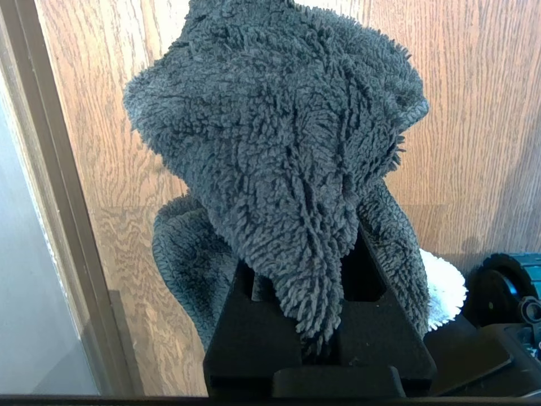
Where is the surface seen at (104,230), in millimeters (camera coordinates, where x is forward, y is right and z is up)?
(526, -238, -39)

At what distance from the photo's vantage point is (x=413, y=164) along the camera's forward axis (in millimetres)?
492

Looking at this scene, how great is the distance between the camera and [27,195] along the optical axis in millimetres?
412

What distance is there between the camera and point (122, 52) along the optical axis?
1.398 feet

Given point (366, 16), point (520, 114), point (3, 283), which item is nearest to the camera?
point (3, 283)

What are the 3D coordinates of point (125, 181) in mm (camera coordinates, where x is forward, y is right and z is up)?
(495, -195, 29)

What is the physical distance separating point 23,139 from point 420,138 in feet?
1.530

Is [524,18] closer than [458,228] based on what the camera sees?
Yes

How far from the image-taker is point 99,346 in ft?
1.795

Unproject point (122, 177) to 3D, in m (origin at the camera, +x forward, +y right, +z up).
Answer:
(0.492, -0.198, 0.034)

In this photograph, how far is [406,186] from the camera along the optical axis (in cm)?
50.5

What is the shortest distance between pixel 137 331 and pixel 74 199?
0.842 ft

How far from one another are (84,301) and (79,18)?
357 millimetres

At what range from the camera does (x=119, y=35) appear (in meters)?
0.418

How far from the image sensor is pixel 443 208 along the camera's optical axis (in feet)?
1.707

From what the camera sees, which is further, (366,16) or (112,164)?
(112,164)

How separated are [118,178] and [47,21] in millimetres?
194

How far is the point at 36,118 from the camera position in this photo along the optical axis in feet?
1.328

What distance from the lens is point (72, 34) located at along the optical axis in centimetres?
41.7

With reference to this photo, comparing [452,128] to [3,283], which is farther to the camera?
[452,128]

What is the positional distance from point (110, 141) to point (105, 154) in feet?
0.062

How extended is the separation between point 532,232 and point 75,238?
0.640 metres

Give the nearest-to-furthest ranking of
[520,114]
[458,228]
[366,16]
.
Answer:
[366,16] < [520,114] < [458,228]
